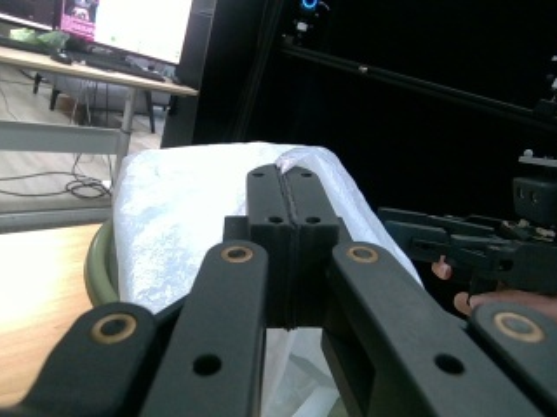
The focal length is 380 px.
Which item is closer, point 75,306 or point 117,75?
point 75,306

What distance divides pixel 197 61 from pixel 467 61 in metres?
1.16

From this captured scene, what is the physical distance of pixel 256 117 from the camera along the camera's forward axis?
5.561ft

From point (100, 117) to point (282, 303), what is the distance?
3.14 metres

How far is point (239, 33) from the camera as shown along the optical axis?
1606mm

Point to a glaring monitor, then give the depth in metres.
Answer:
(140, 26), 1.764 metres

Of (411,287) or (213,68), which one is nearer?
(411,287)

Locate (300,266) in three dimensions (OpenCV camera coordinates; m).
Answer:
(0.005, 0.014, 0.089)

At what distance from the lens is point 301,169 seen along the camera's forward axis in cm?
12.8

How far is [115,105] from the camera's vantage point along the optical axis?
2760 mm

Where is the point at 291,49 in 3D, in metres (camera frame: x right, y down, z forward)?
(0.050, -0.645, 1.527)

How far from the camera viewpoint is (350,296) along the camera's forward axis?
7.1cm

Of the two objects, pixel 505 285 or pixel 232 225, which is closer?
pixel 232 225

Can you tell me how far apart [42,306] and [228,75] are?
149.4 centimetres

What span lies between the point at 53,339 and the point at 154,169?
10.85 inches

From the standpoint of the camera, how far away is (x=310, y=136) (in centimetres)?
159.9

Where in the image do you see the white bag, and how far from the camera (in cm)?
(174, 209), 18.4 cm

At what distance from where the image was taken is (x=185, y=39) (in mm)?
1822

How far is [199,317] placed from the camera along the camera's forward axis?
60 millimetres
